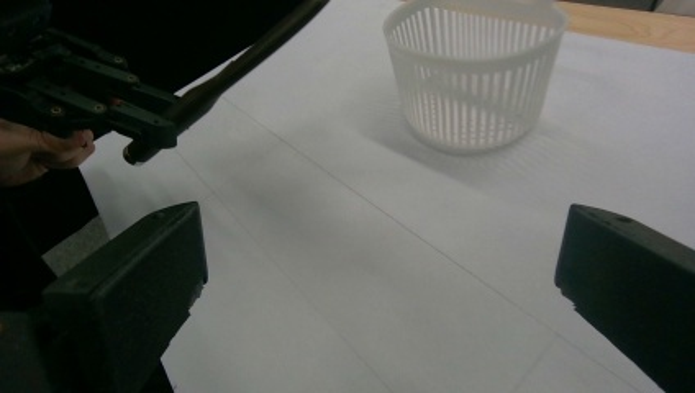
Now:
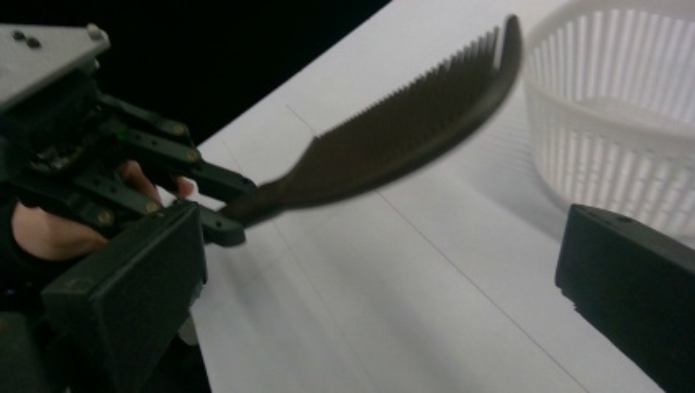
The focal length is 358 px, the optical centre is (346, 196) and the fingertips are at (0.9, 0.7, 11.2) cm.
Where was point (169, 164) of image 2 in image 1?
[110, 87]
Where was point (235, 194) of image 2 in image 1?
[166, 106]
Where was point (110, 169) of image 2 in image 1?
[57, 87]
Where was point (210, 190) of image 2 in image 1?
[148, 107]
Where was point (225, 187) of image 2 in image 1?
[158, 100]
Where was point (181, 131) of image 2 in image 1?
[120, 62]
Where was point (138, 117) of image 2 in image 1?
[82, 46]
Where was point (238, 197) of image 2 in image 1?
[169, 107]
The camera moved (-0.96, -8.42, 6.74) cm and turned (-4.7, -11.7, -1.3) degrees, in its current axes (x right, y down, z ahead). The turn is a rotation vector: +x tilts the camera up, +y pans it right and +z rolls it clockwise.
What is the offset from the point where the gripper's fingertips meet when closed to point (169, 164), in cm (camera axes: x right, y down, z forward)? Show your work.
Match in image 1: (110, 87)
Lens distortion: small
Corrected for the turn = (110, 87) rotated by (4.7, 11.7, 1.3) degrees = (201, 63)
Shift in y = 63 - 164 = -101 px
Pixels from centre = 63 - 196 = -133 px
Depth = (focal length * move down - pixels from centre * move ahead) / shift = (358 * (-8.42) - (-133) * 6.74) / (-101) = (-3014.36 - (-896.42)) / (-101) = -2117.94 / (-101) = 21.0 cm
Right of the camera = (x - centre x) * depth / focal length = (169 - 346) * 21.0 / 358 = -10.4 cm
Down from the camera = (y - centre y) * depth / focal length = (164 - 196) * 21.0 / 358 = -1.9 cm
Offset = (right, down, depth) - fingertips = (-10.4, -1.9, 21.0) - (0.9, 0.7, 11.2) = (-11.3, -2.6, 9.8) cm
Between the fingers? no
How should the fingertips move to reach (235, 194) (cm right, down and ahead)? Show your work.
Match in image 1: (166, 106)
Lens distortion: small
Corrected for the turn = (166, 106) rotated by (4.7, 11.7, 1.3) degrees = (249, 79)
Shift in y = 79 - 194 = -115 px
Pixels from centre = 79 - 196 = -117 px
Depth = (focal length * move down - pixels from centre * move ahead) / shift = (358 * (-8.42) - (-117) * 6.74) / (-115) = (-3014.36 - (-788.58)) / (-115) = -2225.78 / (-115) = 19.4 cm
Right of the camera = (x - centre x) * depth / focal length = (235 - 346) * 19.4 / 358 = -6.0 cm
Down from the camera = (y - centre y) * depth / focal length = (194 - 196) * 19.4 / 358 = -0.1 cm
Offset = (right, down, depth) - fingertips = (-6.0, -0.1, 19.4) - (0.9, 0.7, 11.2) = (-6.9, -0.8, 8.2) cm
Between the fingers? no
